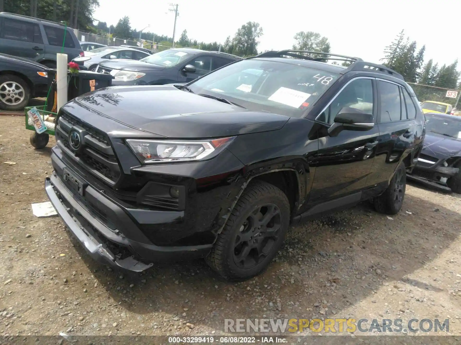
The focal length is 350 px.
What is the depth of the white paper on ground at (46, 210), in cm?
343.9
